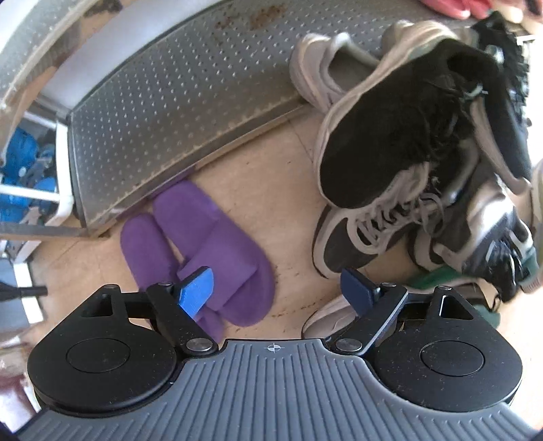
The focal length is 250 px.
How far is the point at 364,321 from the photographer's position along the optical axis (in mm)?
75

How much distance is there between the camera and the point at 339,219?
29.5cm

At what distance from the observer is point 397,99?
0.610 ft

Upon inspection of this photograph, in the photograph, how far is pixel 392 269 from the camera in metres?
0.317

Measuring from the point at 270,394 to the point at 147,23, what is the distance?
0.532 meters

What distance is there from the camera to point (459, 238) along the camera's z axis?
0.169 m

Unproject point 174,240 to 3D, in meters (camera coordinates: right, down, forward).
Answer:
(-0.154, 0.042, 0.360)

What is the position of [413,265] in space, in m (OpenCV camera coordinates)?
(0.191, 0.073, 0.311)

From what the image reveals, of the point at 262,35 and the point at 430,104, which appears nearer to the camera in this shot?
the point at 430,104

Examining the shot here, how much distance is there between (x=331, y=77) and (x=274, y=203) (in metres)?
0.190

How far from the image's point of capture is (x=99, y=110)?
371mm

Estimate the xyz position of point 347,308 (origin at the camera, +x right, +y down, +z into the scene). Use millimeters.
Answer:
(80, 107, 262)

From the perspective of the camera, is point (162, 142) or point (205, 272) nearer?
point (205, 272)

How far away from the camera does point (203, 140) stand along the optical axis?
0.331 m

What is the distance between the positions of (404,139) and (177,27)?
443 mm

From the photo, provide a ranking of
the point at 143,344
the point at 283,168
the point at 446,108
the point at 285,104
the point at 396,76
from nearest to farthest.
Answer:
the point at 143,344
the point at 446,108
the point at 396,76
the point at 285,104
the point at 283,168

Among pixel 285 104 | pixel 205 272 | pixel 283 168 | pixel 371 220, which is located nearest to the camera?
pixel 205 272

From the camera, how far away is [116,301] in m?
0.077

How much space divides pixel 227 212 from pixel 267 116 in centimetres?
15.0

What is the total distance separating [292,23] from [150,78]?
0.843ft

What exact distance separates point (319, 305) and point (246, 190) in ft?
0.645

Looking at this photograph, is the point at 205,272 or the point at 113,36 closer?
the point at 205,272

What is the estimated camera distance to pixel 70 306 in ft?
1.388
